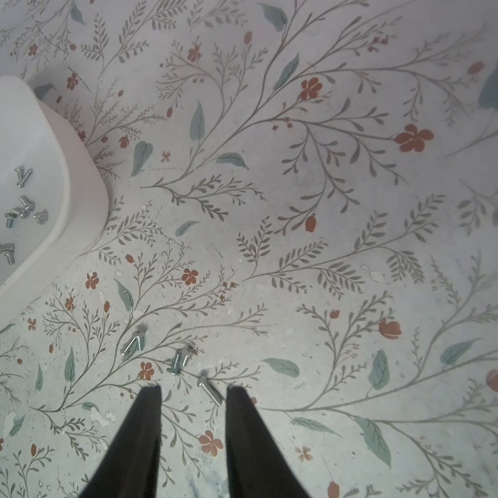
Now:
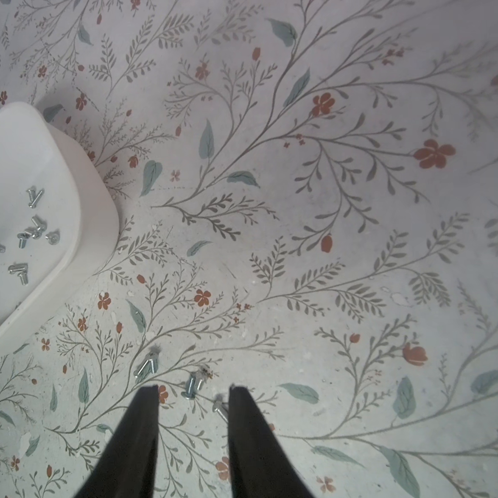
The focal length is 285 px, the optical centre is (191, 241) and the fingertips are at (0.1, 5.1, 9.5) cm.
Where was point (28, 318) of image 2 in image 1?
[14, 298]
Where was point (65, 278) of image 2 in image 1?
[53, 257]
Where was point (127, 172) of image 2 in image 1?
[117, 152]
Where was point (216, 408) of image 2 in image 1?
[200, 383]
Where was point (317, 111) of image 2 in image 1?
[305, 95]
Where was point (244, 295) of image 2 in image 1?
[230, 274]
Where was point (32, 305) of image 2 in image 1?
[18, 285]
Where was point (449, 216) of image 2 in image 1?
[425, 198]
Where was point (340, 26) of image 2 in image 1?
[329, 13]
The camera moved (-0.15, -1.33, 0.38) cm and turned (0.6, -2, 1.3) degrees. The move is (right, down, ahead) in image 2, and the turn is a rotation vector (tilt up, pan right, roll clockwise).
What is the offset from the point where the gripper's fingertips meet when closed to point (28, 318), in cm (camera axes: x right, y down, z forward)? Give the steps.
Match in image 1: (14, 298)
Lens distortion: small, but non-square pixels can throw off triangulation
Depth: about 26.0 cm
Right of the camera: about -14.9 cm
Down from the camera: about 6.6 cm
Offset = (right, down, depth) - fingertips = (-14.9, 6.6, 26.0) - (0.1, 5.1, 9.5) = (-15.0, 1.5, 16.5) cm
Would closing now pinch that exact spot? no
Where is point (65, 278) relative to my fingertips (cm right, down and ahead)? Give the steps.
Match in image 1: (53, 257)
Lens distortion: small, but non-square pixels can throw off triangulation
Depth: about 23.9 cm
Right of the camera: about -10.6 cm
Down from the camera: about 2.8 cm
Offset = (right, down, depth) - fingertips = (-10.6, 2.8, 23.9) - (0.1, 5.1, 9.5) = (-10.7, -2.3, 14.4) cm
Would closing now pinch that exact spot? no
